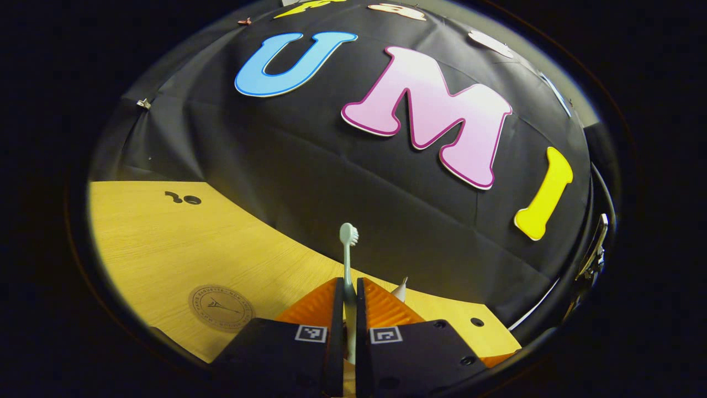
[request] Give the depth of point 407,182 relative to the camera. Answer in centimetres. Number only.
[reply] 32.3
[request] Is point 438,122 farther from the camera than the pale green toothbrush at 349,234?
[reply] yes
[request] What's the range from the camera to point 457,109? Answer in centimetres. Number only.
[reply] 27.3
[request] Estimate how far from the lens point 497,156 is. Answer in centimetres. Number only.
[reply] 28.1
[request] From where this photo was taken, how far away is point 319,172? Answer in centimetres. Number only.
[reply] 34.9
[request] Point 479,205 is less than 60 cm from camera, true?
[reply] yes
